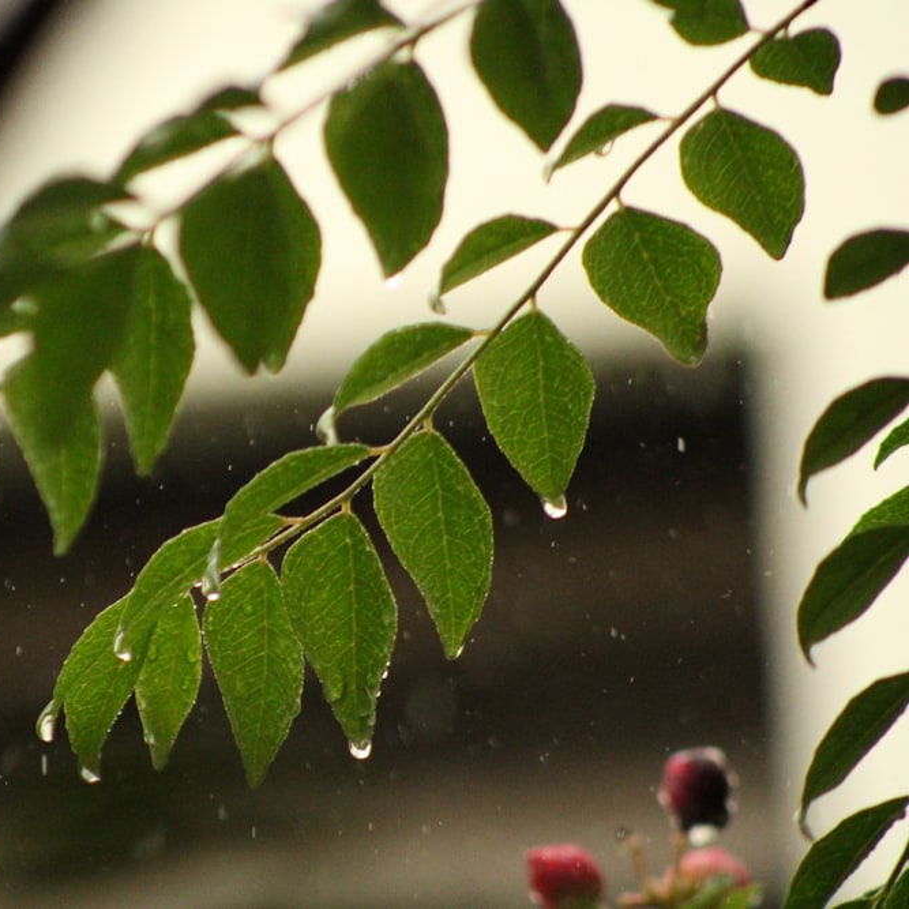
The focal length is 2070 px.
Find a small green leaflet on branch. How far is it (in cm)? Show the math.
Pixel: (342, 619)
Edges: (329, 518), (364, 755)
Span in pixels = sqrt((364 - 329)^2 + (755 - 518)^2) = 240 px
Actual span ≈ 3.5 cm
Distance from the camera = focal length * actual span / span in pixels = 2070 * 3.5 / 240 = 30.2 cm
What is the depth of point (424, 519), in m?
0.30
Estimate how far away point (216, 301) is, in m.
0.25
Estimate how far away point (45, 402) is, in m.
0.24
